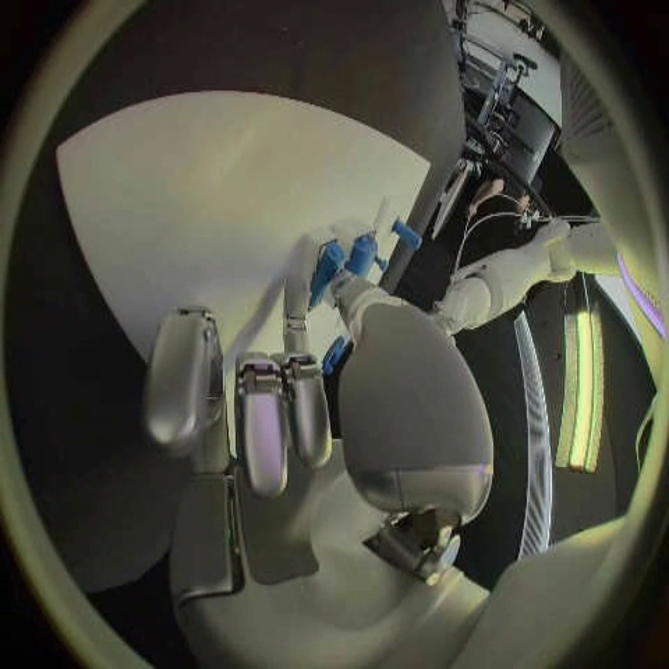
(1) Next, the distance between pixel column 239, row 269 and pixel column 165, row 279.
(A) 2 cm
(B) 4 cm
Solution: B
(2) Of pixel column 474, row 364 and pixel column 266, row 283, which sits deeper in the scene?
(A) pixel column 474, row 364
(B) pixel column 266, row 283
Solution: A
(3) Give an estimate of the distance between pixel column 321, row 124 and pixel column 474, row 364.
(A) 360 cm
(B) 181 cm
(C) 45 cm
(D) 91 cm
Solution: B
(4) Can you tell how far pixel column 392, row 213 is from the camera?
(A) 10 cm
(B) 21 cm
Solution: B
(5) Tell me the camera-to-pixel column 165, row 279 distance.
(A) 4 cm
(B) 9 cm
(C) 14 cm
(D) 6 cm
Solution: D
